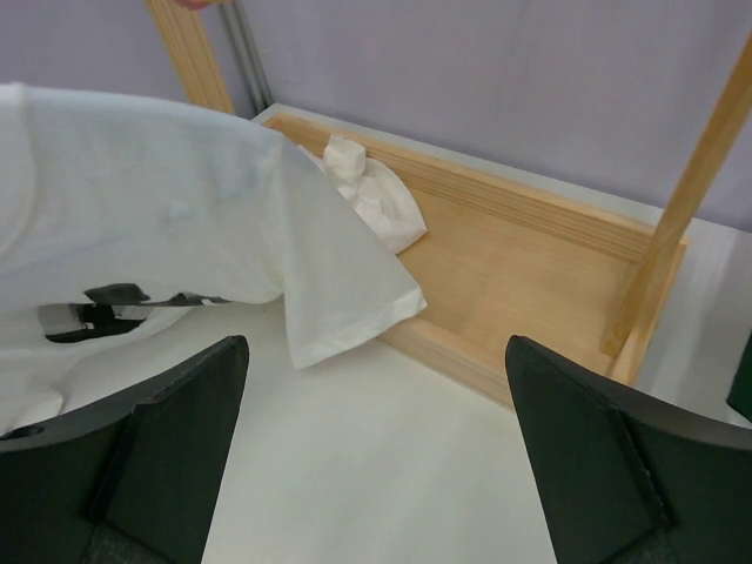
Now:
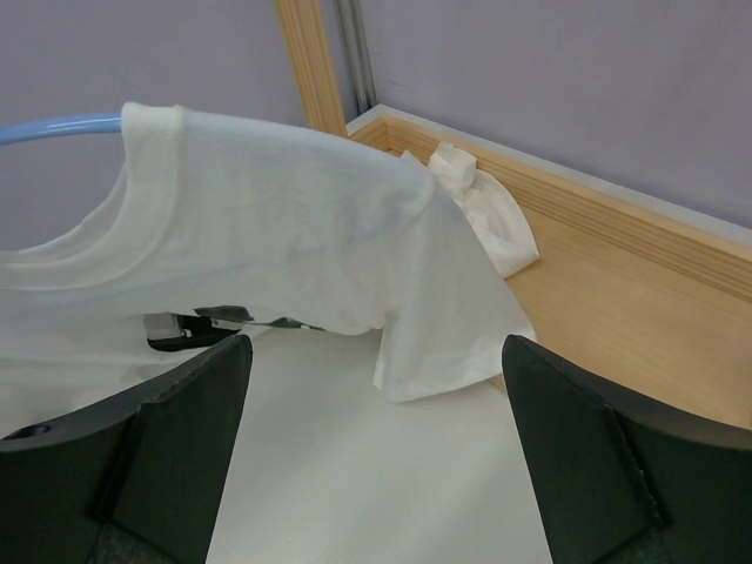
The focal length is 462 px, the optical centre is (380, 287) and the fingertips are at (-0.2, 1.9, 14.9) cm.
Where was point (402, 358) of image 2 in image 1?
[297, 318]
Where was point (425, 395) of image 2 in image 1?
[329, 355]
